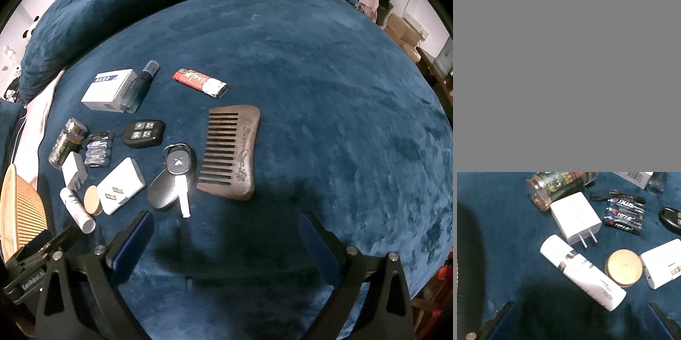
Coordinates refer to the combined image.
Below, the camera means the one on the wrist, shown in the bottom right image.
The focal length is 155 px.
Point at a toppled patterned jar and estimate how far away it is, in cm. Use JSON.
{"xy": [562, 180], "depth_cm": 15.1}
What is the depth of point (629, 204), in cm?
17.8
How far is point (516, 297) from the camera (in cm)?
14.7
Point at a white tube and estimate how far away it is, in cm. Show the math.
Location: (582, 275)
Edge pixels: (544, 241), (619, 303)
Span in pixels = sqrt((619 - 544)^2 + (303 - 241)^2) = 97 px
Actual span ≈ 9.3 cm
Distance = focal length * actual span / span in pixels = 155 * 9.3 / 97 = 14.9 cm
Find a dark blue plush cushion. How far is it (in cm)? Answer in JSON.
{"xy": [513, 175], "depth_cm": 19.8}
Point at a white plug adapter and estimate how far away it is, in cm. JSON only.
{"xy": [666, 263], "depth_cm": 15.7}
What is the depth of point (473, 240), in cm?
16.1
